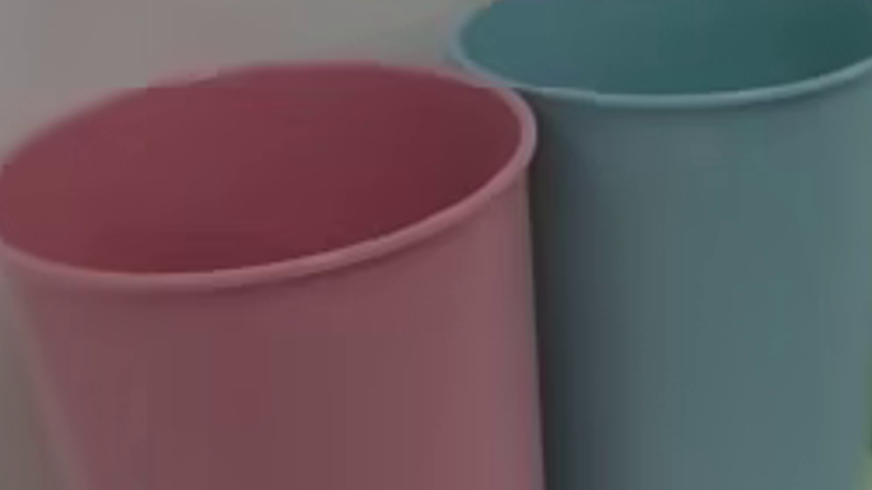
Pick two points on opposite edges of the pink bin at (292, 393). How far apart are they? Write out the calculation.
True size ≈ 14.5 cm
Edge pixels: (68, 471), (537, 457)
Size in the image = sqrt((537 - 68)^2 + (471 - 457)^2) = 469 px
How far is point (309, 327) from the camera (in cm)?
35.7
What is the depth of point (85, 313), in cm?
35.3
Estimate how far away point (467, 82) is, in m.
0.455
